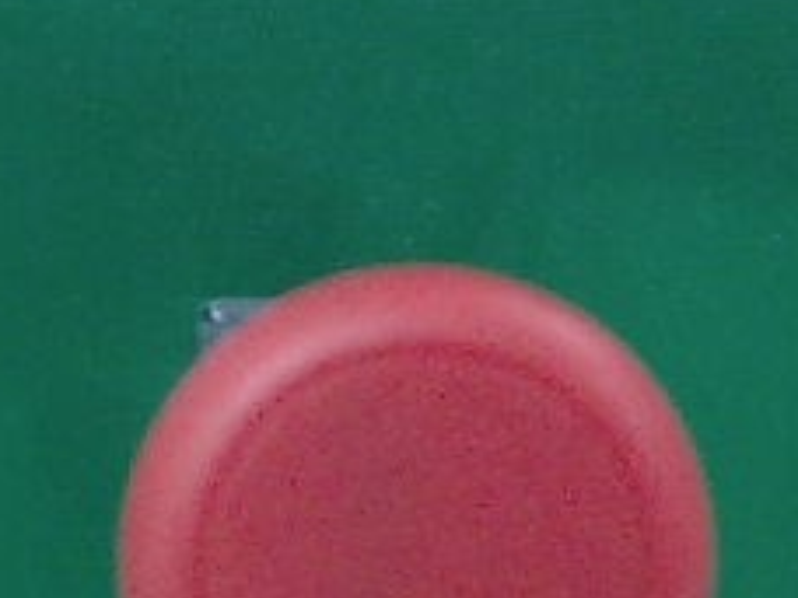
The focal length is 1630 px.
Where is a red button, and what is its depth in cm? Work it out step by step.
Location: (425, 529)
Opposite edges: (120, 561), (712, 561)
Size in the image = 712 - 120 = 592 px
Real size ≈ 5.2 cm
Depth = focal length × real size / size in the image = 1630 × 5.2 / 592 = 14.3 cm
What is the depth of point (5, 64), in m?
0.167
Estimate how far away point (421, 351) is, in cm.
13.5
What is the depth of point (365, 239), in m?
0.170
